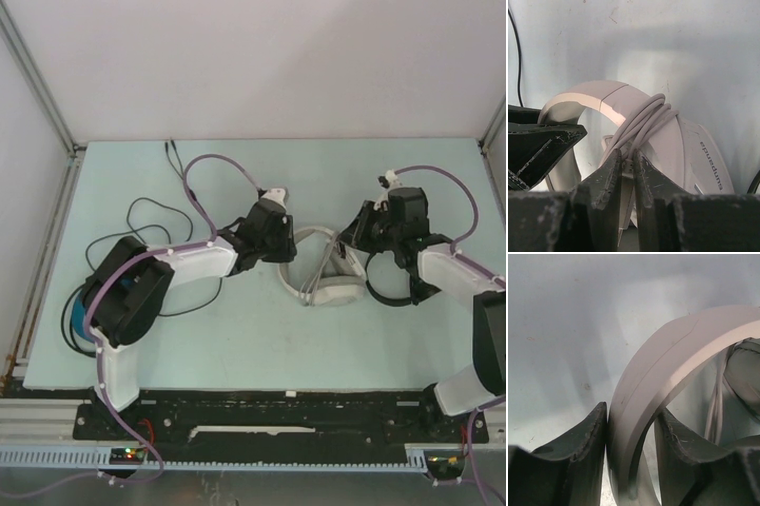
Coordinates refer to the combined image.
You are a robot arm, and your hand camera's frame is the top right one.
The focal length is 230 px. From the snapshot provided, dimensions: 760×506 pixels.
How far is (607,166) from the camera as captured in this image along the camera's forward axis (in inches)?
4.29

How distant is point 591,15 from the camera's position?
28.2 cm

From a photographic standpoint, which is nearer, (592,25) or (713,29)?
(713,29)

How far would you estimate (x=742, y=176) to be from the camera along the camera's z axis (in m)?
0.201

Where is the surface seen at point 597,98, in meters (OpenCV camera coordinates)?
(-0.027, -0.020, 0.166)

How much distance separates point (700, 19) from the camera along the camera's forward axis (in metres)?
0.211

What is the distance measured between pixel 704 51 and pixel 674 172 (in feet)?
0.408

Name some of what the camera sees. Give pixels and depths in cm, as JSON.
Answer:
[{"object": "earcup", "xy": [697, 147], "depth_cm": 17.8}]

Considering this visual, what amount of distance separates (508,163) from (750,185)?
0.209 meters

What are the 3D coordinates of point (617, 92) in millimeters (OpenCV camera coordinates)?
(-12, -26, 174)

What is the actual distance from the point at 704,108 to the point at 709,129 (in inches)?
0.83

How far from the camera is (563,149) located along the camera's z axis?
0.749ft

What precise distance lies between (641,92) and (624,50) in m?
0.104

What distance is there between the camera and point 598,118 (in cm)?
28.8

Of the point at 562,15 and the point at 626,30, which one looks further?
the point at 562,15

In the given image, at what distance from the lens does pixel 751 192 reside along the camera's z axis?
0.196 m

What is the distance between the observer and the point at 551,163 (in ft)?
0.729

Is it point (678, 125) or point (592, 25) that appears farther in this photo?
point (592, 25)
